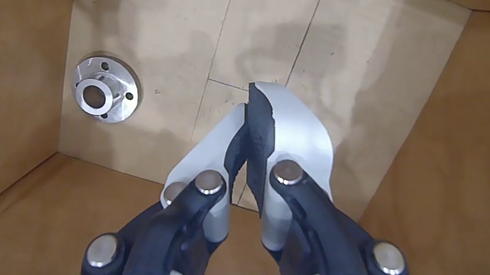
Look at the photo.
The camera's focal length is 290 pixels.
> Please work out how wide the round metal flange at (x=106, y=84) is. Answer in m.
0.05
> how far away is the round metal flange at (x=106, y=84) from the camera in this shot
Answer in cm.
23
